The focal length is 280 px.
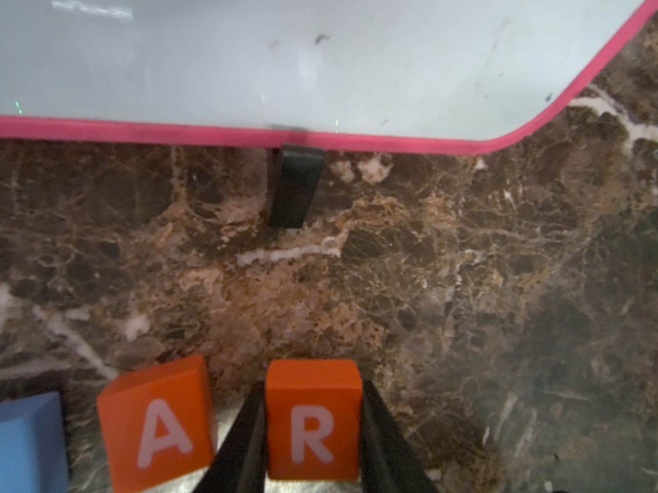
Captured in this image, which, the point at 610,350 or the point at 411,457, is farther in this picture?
the point at 610,350

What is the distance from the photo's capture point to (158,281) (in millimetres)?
97

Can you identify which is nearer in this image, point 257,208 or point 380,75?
point 380,75

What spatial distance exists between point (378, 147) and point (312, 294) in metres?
0.060

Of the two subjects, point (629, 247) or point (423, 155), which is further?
point (629, 247)

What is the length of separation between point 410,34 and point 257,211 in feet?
0.238

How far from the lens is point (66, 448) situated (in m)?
0.089

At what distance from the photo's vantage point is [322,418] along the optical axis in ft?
0.279

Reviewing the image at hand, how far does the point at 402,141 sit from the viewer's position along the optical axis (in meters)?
0.104

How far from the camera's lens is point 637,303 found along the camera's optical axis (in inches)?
6.92

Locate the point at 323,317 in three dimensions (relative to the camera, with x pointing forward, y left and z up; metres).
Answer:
(0.116, 0.003, -0.028)

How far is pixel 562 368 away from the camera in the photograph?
6.18 inches

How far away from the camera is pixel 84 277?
9.0 centimetres

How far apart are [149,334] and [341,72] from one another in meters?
0.104

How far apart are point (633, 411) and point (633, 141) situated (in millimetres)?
148

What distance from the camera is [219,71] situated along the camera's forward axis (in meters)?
0.069

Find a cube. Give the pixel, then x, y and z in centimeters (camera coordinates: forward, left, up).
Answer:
[156, 422], at (8.4, 5.4, -5.1)

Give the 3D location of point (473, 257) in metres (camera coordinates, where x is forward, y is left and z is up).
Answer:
(0.140, -0.070, -0.005)

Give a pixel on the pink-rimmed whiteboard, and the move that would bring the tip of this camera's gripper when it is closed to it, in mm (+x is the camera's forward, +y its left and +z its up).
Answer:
(224,64), offset (-28, 21, 92)
